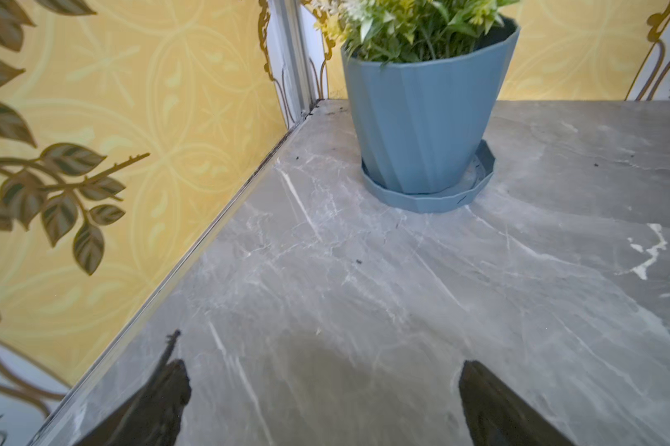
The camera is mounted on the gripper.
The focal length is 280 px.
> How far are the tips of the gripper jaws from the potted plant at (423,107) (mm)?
181 millimetres
